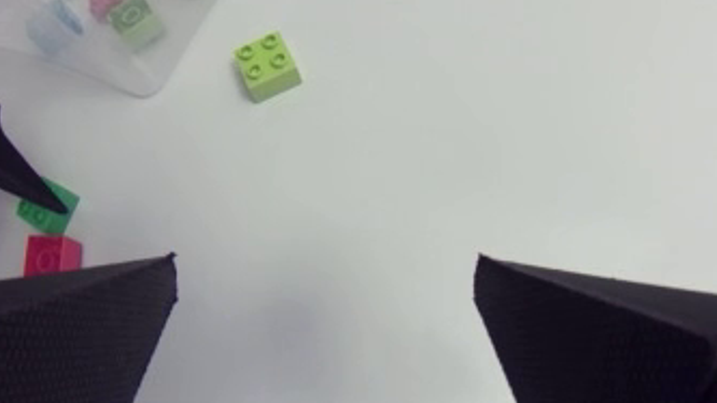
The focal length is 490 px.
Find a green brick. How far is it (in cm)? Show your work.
Pixel: (268, 67)
Edges: (255, 41), (279, 94)
Apparent size = √((279 - 255)² + (94 - 41)²) = 58 px
Actual size ≈ 3.7 cm
Depth = focal length · actual size / apparent size = 490 · 3.7 / 58 = 31.3 cm
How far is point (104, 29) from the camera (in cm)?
24.4
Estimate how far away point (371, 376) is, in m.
0.227
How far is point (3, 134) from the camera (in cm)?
22.4
